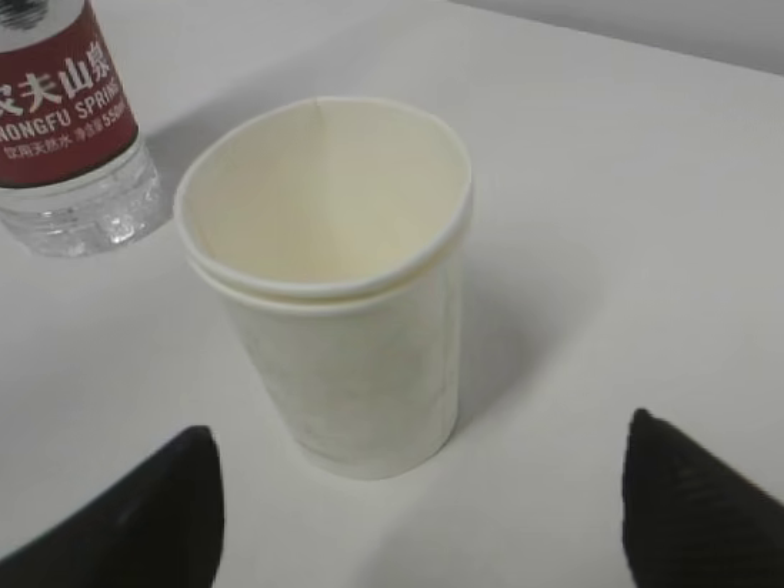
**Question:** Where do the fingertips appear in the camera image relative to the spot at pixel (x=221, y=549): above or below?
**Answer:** above

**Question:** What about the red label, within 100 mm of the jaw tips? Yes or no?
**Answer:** no

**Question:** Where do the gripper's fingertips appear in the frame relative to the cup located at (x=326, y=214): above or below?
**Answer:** below

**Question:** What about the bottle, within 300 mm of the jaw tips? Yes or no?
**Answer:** yes

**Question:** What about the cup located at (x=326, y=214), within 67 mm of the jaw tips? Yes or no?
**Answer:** no

